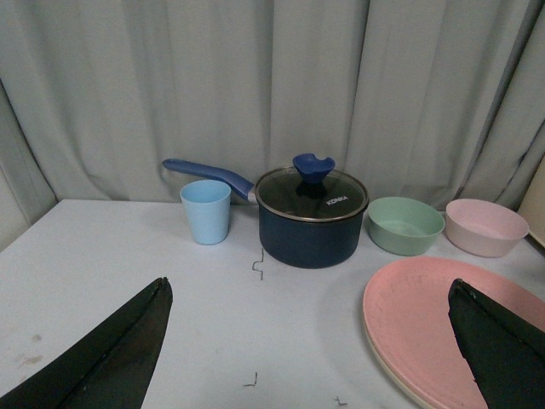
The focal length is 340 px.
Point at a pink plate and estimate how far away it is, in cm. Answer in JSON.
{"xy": [405, 297], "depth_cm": 43.7}
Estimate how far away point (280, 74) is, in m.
0.49
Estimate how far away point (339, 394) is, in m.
0.33
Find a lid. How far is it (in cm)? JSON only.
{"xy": [334, 199], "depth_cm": 48.1}
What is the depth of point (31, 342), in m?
0.38
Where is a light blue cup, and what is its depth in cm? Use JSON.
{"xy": [207, 229], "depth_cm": 52.3}
